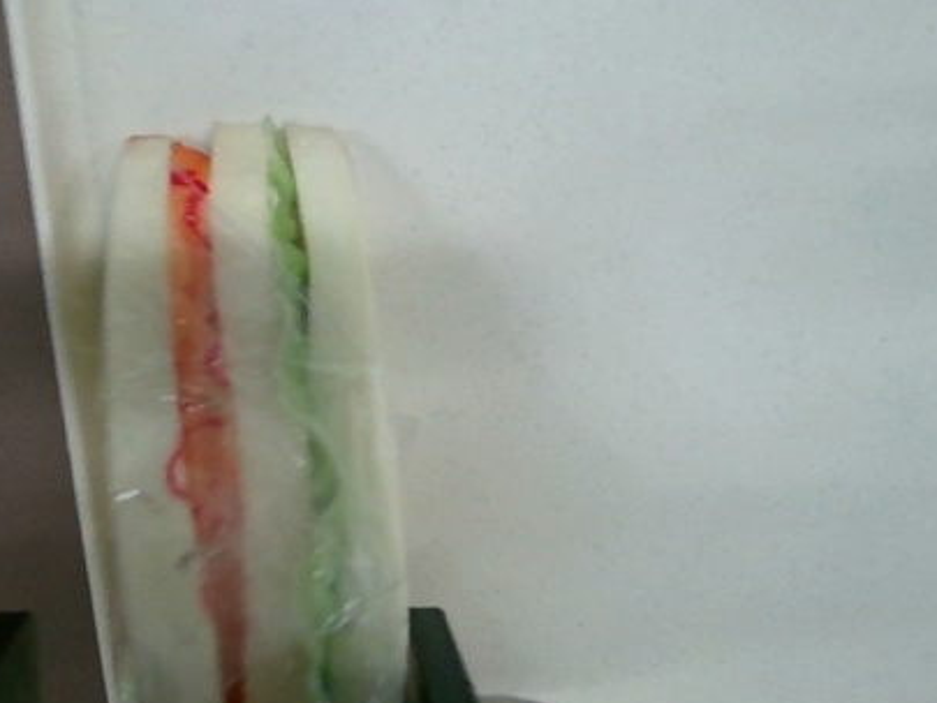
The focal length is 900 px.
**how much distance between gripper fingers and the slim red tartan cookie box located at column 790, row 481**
Not in view

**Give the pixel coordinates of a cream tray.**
column 704, row 239

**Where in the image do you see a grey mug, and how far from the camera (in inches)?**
No grey mug visible

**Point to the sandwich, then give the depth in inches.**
column 253, row 470, 5.7 inches

